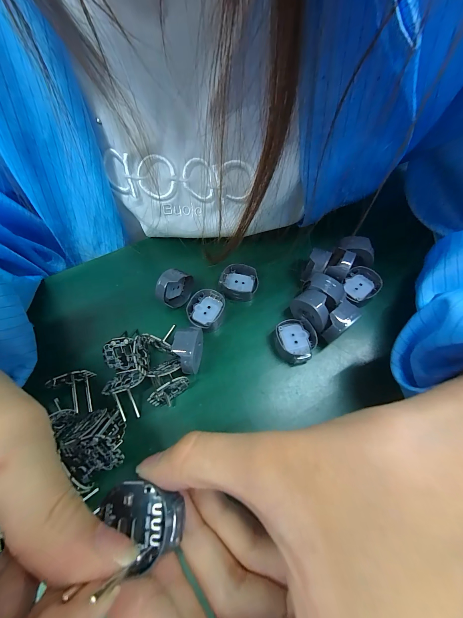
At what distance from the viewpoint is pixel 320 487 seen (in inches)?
2.54

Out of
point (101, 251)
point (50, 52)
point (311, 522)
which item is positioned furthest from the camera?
point (101, 251)

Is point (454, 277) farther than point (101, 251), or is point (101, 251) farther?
point (101, 251)

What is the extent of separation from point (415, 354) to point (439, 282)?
6.3 centimetres

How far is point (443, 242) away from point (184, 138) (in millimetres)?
172

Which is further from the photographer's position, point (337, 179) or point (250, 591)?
point (337, 179)

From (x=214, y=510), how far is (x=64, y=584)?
48 millimetres

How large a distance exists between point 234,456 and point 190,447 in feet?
0.055

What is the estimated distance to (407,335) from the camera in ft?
0.364

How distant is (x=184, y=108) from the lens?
136 millimetres

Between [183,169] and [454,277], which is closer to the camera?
[454,277]

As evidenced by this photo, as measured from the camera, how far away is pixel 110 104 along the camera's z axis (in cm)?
14.2

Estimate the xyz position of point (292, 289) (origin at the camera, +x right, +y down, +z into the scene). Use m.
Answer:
(0.048, -0.015, 0.187)

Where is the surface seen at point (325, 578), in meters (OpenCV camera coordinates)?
(0.022, 0.062, 0.055)

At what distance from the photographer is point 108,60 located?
127mm

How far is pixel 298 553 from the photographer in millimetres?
61

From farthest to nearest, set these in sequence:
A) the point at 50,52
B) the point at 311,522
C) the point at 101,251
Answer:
the point at 101,251, the point at 50,52, the point at 311,522

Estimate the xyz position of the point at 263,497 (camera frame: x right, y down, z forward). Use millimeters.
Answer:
(9, 54, 69)

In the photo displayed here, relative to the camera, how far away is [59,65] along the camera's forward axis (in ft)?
0.423

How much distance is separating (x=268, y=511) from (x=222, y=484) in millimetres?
16

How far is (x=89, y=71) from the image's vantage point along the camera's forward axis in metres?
0.131

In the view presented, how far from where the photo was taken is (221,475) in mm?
76

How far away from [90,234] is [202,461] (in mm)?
209
